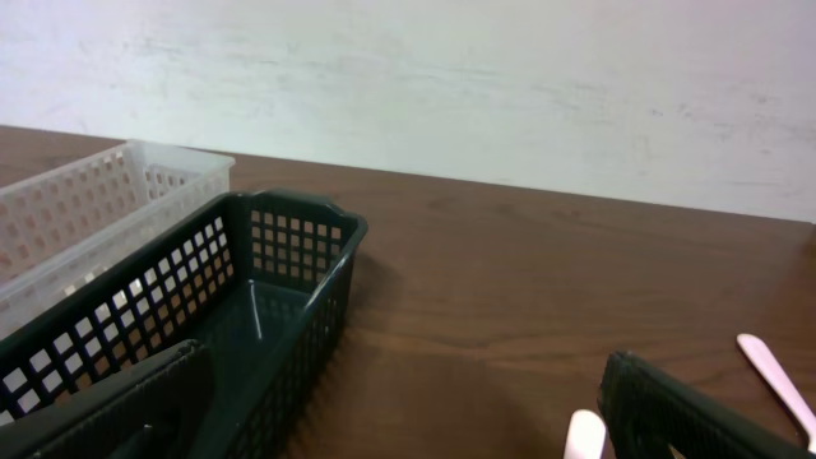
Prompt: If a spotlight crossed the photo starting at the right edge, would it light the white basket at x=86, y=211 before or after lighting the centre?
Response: after

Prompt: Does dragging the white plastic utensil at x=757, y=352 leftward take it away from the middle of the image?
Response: no

